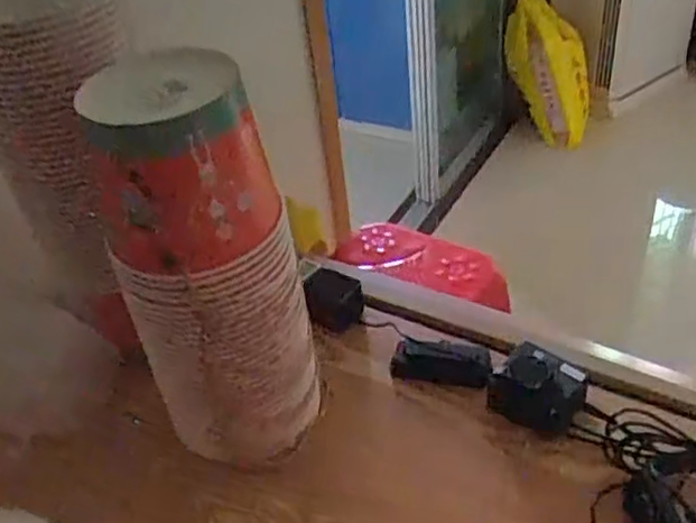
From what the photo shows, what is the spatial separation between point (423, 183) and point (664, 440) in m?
1.699

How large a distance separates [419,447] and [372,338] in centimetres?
14.7

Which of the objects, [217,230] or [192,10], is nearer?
[217,230]

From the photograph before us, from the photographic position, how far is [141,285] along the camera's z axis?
2.005 ft

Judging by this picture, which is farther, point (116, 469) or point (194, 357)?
point (116, 469)

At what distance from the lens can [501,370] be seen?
754 millimetres

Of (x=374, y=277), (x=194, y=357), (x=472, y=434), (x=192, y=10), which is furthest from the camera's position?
(x=192, y=10)

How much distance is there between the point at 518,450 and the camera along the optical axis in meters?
0.712

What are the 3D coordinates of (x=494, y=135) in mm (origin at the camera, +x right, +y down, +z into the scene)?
(511, -440, 2536)

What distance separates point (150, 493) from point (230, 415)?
124 millimetres

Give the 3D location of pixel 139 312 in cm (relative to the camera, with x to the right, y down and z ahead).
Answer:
(-18.4, 4.5, 63.4)

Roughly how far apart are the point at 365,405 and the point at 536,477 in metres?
0.187

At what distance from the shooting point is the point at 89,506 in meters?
0.728

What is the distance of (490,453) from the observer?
71.6 centimetres

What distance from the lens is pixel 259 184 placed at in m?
0.596

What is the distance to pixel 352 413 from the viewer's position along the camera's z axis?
76.9 cm

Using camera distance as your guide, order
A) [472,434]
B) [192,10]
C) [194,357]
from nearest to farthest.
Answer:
[194,357], [472,434], [192,10]

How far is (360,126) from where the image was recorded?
2.752 m

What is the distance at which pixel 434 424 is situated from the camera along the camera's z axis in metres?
0.747

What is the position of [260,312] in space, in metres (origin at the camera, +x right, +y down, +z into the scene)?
(-0.077, 0.045, 0.637)

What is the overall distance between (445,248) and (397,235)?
96 millimetres

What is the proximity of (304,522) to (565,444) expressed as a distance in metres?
0.262

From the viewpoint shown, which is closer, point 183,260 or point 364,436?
point 183,260
